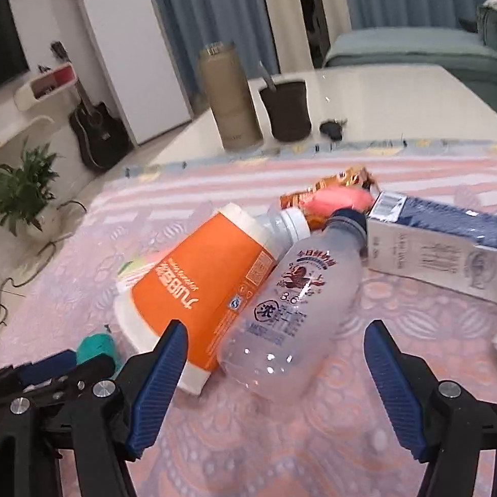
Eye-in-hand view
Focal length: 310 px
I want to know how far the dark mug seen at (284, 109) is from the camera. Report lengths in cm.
45.6
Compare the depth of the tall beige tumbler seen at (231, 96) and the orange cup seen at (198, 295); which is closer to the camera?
orange cup
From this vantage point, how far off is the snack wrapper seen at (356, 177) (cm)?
32.9
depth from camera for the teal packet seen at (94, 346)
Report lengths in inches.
8.4
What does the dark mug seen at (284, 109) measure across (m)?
0.063
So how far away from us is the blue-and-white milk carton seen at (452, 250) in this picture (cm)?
19.5
